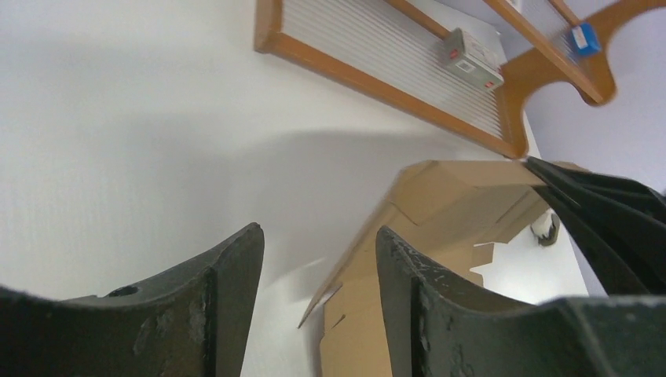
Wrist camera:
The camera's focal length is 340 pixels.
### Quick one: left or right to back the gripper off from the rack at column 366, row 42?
left

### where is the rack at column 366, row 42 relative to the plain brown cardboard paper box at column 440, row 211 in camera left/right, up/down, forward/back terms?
19 millimeters left, 195 millimeters up and 226 millimeters forward

